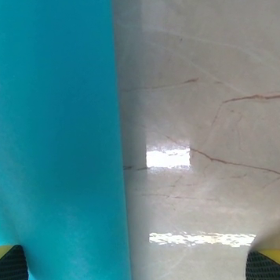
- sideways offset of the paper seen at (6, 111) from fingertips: left: 1.3in
